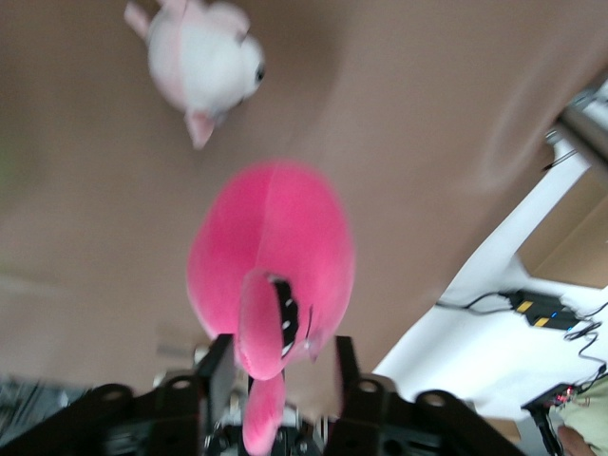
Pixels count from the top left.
camera depth of pixel (586,268): 0.718 meters
camera proximity pixel (547,415) vs pixel (21,343): Pixel (21,343)
pixel (204,162) to pixel (252,223) dist: 0.397 meters
farther-by pixel (204,162) vs pixel (252,223): 0.359 meters
depth at pixel (174,257): 0.746 meters
lens-to-pixel (163,34) distance: 0.340 meters
range pixel (586,268) to pixel (547,415): 0.844 meters
